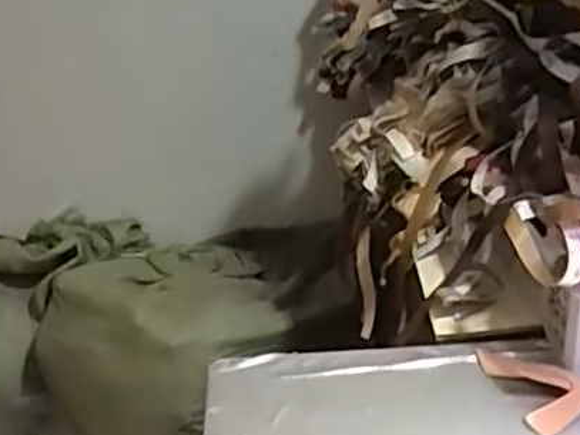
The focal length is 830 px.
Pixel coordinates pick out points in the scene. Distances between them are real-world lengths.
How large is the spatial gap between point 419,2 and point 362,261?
41.6cm

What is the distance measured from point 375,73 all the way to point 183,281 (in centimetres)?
55.6

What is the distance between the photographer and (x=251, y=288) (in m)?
1.750

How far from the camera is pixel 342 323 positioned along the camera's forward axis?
5.188 feet

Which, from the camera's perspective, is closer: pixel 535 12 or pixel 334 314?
pixel 535 12

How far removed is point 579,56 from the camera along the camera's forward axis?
3.509ft

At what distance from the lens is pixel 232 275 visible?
182.7 centimetres

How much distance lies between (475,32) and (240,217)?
3.556ft

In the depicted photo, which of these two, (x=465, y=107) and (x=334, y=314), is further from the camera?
(x=334, y=314)

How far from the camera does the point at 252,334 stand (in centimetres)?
155.0

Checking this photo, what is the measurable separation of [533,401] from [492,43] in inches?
20.38

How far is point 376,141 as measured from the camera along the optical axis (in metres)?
1.246

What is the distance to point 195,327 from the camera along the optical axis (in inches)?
60.79

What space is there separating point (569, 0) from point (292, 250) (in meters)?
0.927

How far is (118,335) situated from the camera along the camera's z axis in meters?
1.566

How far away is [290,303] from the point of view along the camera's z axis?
5.513 feet

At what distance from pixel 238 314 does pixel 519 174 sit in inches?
26.48

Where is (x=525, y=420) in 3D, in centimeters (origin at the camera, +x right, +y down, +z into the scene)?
(25.8, 22.2, 92.1)

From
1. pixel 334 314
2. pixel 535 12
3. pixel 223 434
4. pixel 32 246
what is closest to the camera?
pixel 223 434

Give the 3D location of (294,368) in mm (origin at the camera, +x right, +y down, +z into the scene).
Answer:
(5, 183, 1013)

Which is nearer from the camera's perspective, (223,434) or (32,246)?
(223,434)

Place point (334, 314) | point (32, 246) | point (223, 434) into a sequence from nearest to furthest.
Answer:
point (223, 434) → point (334, 314) → point (32, 246)

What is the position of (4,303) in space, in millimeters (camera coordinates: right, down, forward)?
(-598, 179, 1740)
